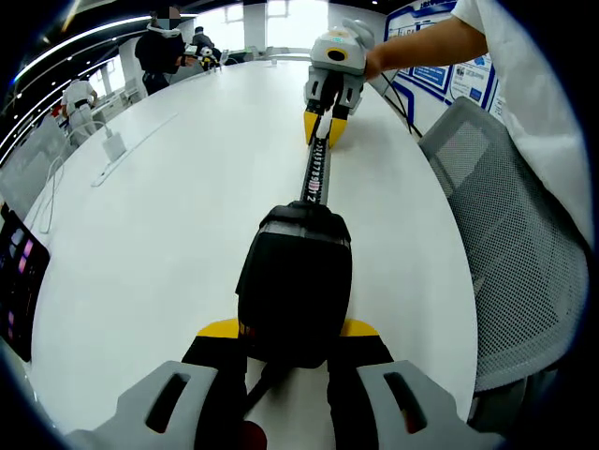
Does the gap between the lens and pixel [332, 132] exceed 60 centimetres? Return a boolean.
False
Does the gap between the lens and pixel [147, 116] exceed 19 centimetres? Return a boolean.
True
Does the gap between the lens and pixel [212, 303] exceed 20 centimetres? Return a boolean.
False
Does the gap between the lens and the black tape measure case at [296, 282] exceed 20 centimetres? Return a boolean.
False
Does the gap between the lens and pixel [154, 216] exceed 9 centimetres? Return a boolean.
True
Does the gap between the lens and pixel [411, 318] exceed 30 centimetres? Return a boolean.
False
